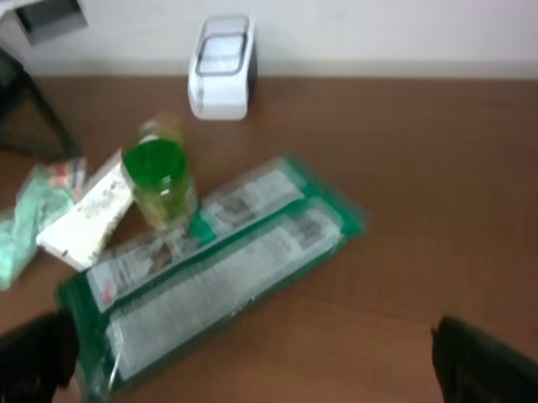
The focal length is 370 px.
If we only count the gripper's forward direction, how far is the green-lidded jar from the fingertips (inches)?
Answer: 11.1 in
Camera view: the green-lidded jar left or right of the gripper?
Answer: left
